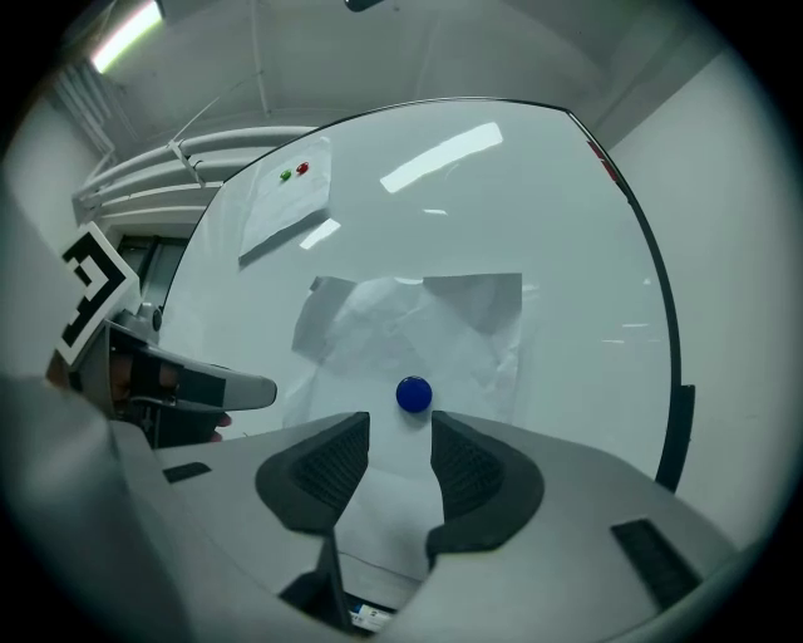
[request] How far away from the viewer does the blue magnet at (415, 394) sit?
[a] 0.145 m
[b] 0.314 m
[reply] [a] 0.145 m
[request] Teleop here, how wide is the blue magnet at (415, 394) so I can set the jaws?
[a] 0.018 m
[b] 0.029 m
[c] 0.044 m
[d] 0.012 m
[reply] [b] 0.029 m
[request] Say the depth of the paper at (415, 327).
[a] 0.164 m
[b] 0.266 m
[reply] [a] 0.164 m
